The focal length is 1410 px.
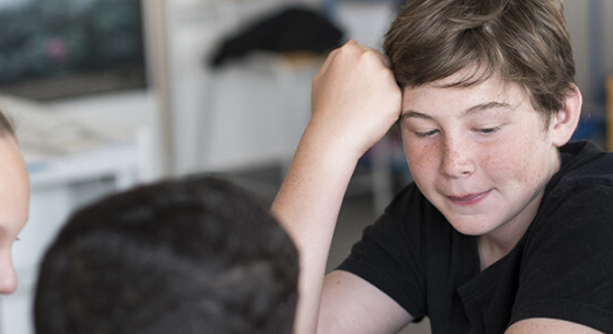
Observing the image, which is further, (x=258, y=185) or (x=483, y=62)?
(x=258, y=185)

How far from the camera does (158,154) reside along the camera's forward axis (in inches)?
217

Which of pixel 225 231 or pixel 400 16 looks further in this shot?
pixel 400 16

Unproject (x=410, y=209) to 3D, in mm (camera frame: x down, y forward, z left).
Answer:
(53, 1755, -130)

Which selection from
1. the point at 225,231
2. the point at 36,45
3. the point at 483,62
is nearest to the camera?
the point at 225,231

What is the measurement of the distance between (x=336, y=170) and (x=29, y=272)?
148cm

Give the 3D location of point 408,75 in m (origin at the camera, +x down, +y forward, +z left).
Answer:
(-0.10, 1.57, -0.11)

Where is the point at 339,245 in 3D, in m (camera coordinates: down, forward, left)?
(0.26, 4.64, -0.11)

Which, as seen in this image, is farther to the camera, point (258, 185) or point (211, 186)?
point (258, 185)

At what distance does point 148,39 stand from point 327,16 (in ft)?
2.28

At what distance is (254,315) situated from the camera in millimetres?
855

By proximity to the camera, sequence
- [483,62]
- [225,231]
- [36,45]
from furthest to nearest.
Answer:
[36,45], [483,62], [225,231]

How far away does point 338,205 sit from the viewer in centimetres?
160

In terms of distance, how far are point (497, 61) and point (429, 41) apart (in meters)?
0.08

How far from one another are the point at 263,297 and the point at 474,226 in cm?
74

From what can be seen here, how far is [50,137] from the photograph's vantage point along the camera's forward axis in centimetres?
314

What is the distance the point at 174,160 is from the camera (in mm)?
5525

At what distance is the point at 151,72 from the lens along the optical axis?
5.46 metres

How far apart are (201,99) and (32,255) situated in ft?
8.59

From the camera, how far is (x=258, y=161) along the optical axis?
5.70 m

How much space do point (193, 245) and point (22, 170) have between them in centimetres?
54

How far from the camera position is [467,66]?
1.53 m

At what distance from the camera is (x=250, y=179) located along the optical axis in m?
5.62
